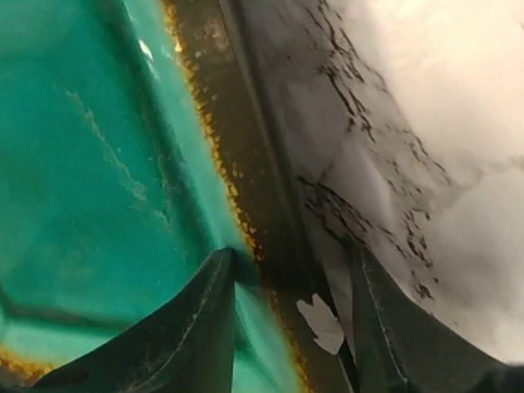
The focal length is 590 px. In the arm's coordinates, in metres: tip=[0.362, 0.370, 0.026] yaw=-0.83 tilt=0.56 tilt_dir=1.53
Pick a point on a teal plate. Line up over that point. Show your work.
Teal plate: pixel (61, 142)
Where the gripper would land: (299, 264)
Error right in the picture ~ -0.077 m
Error up in the picture ~ 0.020 m
Picture right, in the arm's axes = (cos(yaw), sin(yaw)) = (cos(-0.83), sin(-0.83)) = (0.675, -0.738)
Picture up, in the arm's axes = (-sin(yaw), cos(yaw)) = (0.738, 0.675)
Move = error right * picture right + error up * picture up = -0.077 * (0.675, -0.738) + 0.020 * (0.738, 0.675) = (-0.037, 0.070) m
Target = tip + move = (0.362, 0.370) + (-0.037, 0.070) = (0.325, 0.440) m
Distance to move = sqrt((-0.037)**2 + 0.070**2) = 0.079 m
Lined up already (within 0.02 m)? 0.079 >= 0.02, so no
